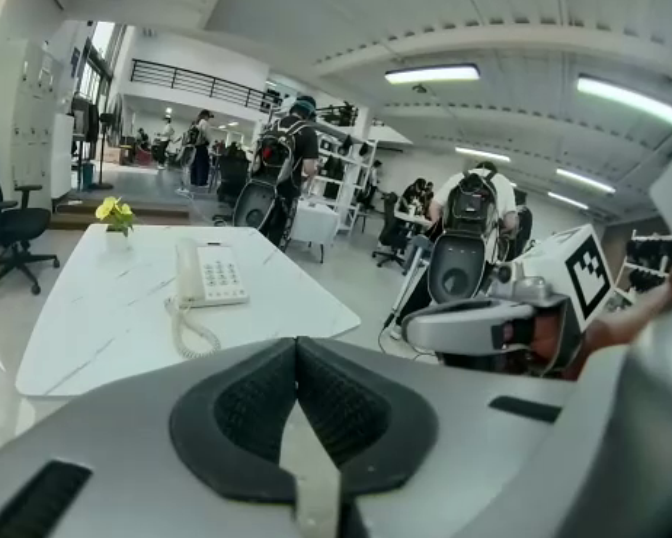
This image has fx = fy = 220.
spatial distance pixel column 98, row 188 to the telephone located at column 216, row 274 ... 3.73 metres.
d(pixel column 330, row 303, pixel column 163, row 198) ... 3.34 metres.
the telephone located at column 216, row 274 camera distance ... 0.49 metres.
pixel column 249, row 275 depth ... 0.62 metres.
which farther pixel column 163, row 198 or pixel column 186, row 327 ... Pixel column 163, row 198.
